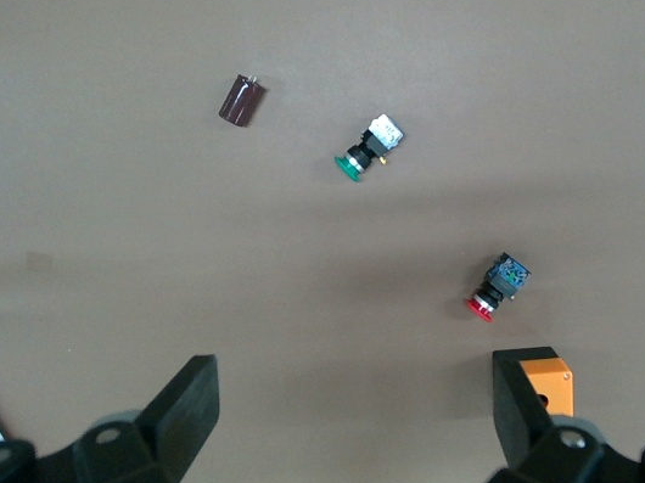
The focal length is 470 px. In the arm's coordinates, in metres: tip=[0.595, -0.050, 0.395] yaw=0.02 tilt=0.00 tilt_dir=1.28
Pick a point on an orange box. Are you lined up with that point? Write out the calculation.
Orange box: at (553, 377)
Spot straight below the gripper: (378, 209)
Offset right in the picture ≈ 0.192 m
Offset up in the picture ≈ -0.184 m
Picture right, in the arm's axes = (cos(yaw), sin(yaw)) = (cos(0.02), sin(0.02)) = (1.000, 0.020)
Picture up, in the arm's axes = (-sin(yaw), cos(yaw)) = (-0.020, 1.000)
Move = offset right × picture right + offset up × picture up = 0.192 × (1.000, 0.020) + (-0.184) × (-0.020, 1.000) = (0.196, -0.180) m
Goal = tip + move = (0.595, -0.050) + (0.196, -0.180) = (0.791, -0.230) m
Distance to move = √(0.196² + (-0.180)²) = 0.266 m
Lined up (within 0.02 m)? 0.266 ≥ 0.02, so no
